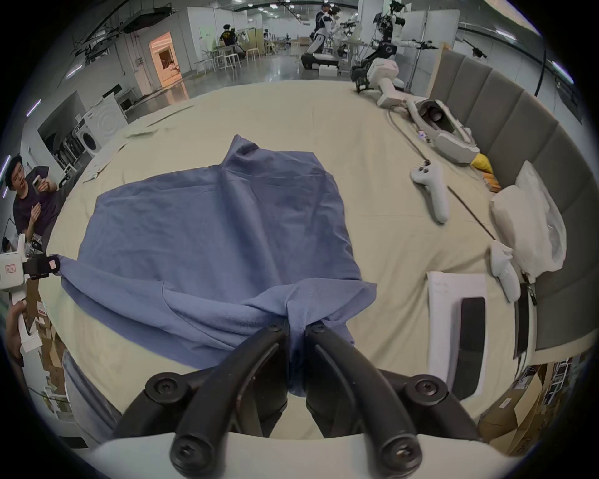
Next, the distance between pixel (381, 310) and pixel (198, 223). Use a full sentence. Taking depth into account, pixel (381, 310) and pixel (198, 223) are 10.6 inches apart.
does the camera sit more than 15 inches from pixel (385, 363)
True or false? False.
Along the viewing direction, how far away is pixel (264, 340)? Use a full sentence. Pixel (264, 340) is at a depth of 3.0 inches.
Guess how far pixel (185, 352) is from the lens. Use a full sentence. In camera coordinates, pixel (185, 352) has a depth of 5.7 inches.
For this image, determine the depth of pixel (198, 223). Use a full sentence. Along the camera's viewing axis, pixel (198, 223) is 9.2 inches out.
Next: pixel (335, 110) or pixel (414, 285), which is closer to the camera? Use a full sentence. Between pixel (414, 285) and pixel (335, 110), the nearer to the camera turns out to be pixel (414, 285).
